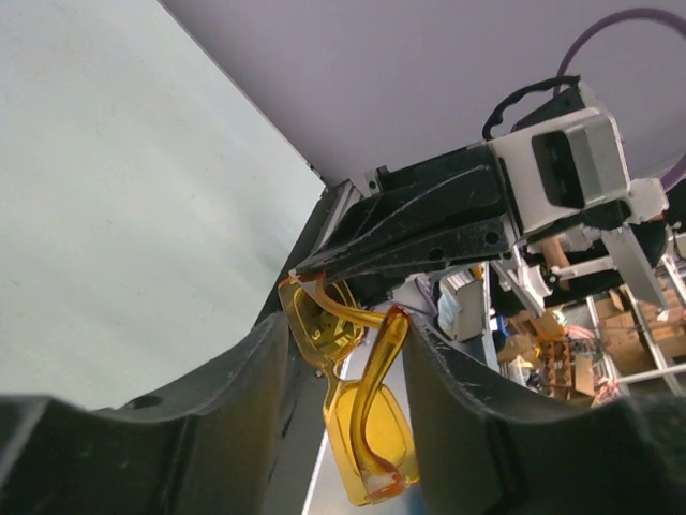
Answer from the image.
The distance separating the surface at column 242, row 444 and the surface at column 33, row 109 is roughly 20.5in.
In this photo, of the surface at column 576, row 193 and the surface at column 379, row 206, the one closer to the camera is the surface at column 576, row 193.
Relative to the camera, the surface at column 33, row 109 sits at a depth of 17.5in.
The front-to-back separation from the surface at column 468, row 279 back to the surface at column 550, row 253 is 16.9in.
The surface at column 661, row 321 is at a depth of 141.8in.
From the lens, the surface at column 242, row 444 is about 3.2in away.
